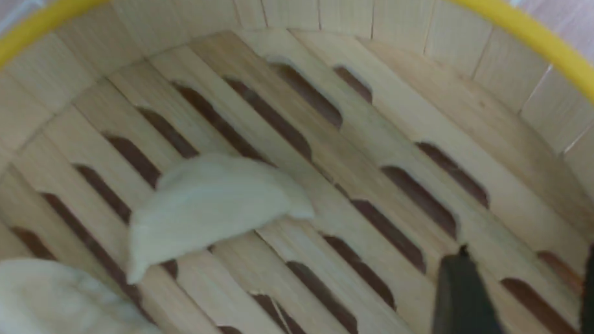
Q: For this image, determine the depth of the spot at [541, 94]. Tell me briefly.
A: I'd estimate 6.9 in.
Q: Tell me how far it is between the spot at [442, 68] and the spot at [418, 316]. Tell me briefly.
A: That's roughly 3.2 in.
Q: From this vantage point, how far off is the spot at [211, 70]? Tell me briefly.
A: The camera is 8.0 in from the spot at [211, 70].
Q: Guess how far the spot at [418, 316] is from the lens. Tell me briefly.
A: Its depth is about 6.9 in.
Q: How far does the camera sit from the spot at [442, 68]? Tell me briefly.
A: The spot at [442, 68] sits about 7.7 in away.
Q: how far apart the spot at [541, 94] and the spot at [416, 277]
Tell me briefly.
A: Best guess: 2.6 in.
